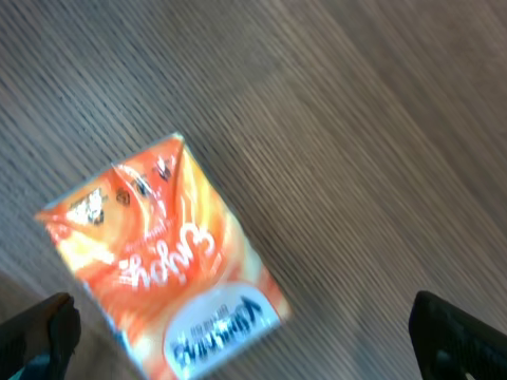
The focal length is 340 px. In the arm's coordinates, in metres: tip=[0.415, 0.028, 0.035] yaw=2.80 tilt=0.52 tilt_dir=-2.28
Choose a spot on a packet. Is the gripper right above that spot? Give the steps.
Packet: at (161, 257)
Where the gripper would land: (232, 298)
Gap right in the picture ≈ -0.023 m
Gap up in the picture ≈ 0.013 m
Picture right, in the arm's axes = (cos(yaw), sin(yaw)) = (cos(2.80), sin(2.80)) = (-0.942, 0.335)
Picture up, in the arm's axes = (-sin(yaw), cos(yaw)) = (-0.335, -0.942)
Move = gap right × picture right + gap up × picture up = -0.023 × (-0.942, 0.335) + 0.013 × (-0.335, -0.942) = (0.017, -0.020) m
Goal = tip + move = (0.415, 0.028) + (0.017, -0.020) = (0.432, 0.008) m
Distance to move = √(0.017² + (-0.020)²) = 0.026 m
Lined up (within 0.02 m)? 0.026 ≥ 0.02, so no
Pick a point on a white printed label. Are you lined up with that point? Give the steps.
White printed label: at (224, 320)
Where the gripper would land: (232, 298)
Gap right in the picture ≈ -0.003 m
Gap up in the picture ≈ -0.006 m
Picture right, in the arm's axes = (cos(yaw), sin(yaw)) = (cos(2.80), sin(2.80)) = (-0.942, 0.335)
Picture up, in the arm's axes = (-sin(yaw), cos(yaw)) = (-0.335, -0.942)
Move = gap right × picture right + gap up × picture up = -0.003 × (-0.942, 0.335) + (-0.006) × (-0.335, -0.942) = (0.005, 0.005) m
Goal = tip + move = (0.415, 0.028) + (0.005, 0.005) = (0.420, 0.033) m
Distance to move = √(0.005² + 0.005²) = 0.007 m
Lined up (within 0.02 m)? 0.007 < 0.02, so yes
